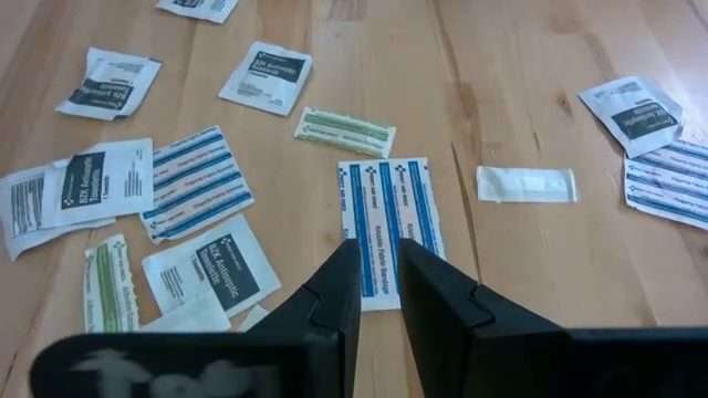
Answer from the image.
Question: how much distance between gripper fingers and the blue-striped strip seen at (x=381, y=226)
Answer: About 3.6 in straight-line.

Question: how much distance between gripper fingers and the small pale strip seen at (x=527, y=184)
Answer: About 5.6 in straight-line.

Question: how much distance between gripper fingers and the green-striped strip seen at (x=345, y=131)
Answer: About 5.3 in straight-line.

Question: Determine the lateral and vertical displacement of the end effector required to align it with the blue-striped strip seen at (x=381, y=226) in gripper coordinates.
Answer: The gripper should go 0.2 in to the right and 1.2 in down.

